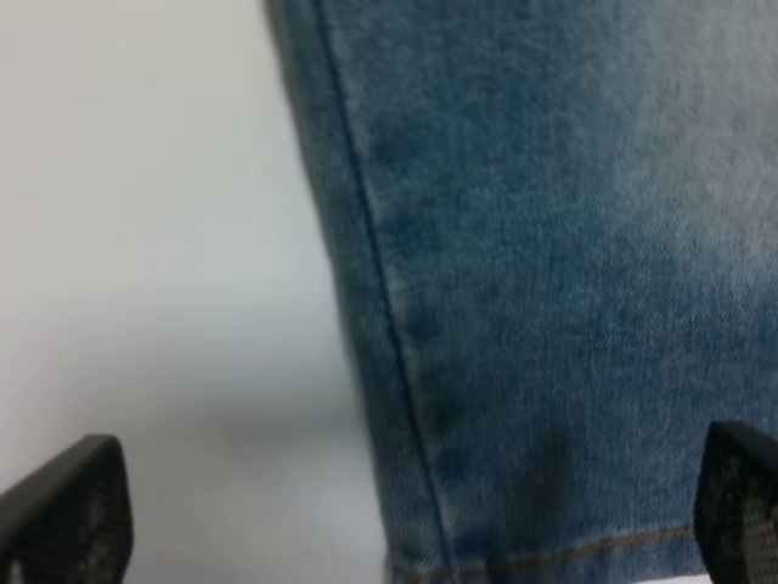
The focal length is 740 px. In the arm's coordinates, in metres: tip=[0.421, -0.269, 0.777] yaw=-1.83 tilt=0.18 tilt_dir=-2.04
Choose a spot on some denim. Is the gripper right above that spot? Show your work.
Denim: pixel (543, 175)
Spot straight below the gripper: (359, 344)
Error right in the image ≈ 0.040 m
Error up in the image ≈ 0.036 m
Image right, in the arm's axes = (cos(yaw), sin(yaw)) = (cos(-1.83), sin(-1.83)) = (-0.256, -0.967)
Image up, in the arm's axes = (-sin(yaw), cos(yaw)) = (0.967, -0.256)
Move = error right · image right + error up · image up = 0.040 · (-0.256, -0.967) + 0.036 · (0.967, -0.256) = (0.025, -0.048) m
New position = tip + move = (0.421, -0.269) + (0.025, -0.048) = (0.446, -0.317) m
Distance to move = √(0.025² + (-0.048)²) = 0.054 m
Lined up (within 0.02 m)? 0.054 ≥ 0.02, so no
